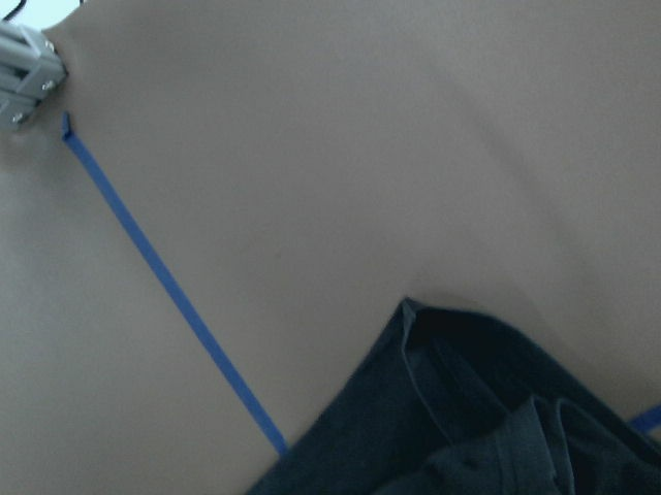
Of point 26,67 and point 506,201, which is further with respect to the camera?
point 26,67

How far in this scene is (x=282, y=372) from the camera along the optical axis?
297mm

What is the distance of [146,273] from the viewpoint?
317mm

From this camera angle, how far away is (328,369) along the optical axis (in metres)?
0.288

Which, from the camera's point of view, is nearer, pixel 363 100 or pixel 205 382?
pixel 363 100

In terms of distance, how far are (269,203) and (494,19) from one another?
0.159 metres

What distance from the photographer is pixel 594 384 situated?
0.810 feet

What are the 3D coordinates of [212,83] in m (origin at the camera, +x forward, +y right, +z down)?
(0.296, -0.074, -0.101)

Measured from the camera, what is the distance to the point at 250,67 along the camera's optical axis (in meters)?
0.288

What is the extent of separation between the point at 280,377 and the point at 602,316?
0.184 metres

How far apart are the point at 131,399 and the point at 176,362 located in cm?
4.7

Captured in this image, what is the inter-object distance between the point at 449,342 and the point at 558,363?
5.5cm

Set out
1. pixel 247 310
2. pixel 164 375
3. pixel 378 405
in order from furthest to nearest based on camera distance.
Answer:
1. pixel 164 375
2. pixel 247 310
3. pixel 378 405

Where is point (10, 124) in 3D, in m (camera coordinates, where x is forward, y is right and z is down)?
(0.339, -0.229, -0.087)

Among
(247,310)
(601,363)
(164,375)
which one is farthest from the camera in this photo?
(164,375)

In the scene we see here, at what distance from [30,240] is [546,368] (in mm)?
349

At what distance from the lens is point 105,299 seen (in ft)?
1.078

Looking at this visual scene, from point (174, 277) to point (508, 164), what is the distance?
21.4 centimetres

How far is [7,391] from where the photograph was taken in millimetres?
361

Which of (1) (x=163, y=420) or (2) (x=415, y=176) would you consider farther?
(1) (x=163, y=420)

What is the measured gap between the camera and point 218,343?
0.306 metres

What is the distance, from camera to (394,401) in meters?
0.272

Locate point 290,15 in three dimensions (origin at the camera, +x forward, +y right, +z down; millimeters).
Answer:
(278, -24, -134)
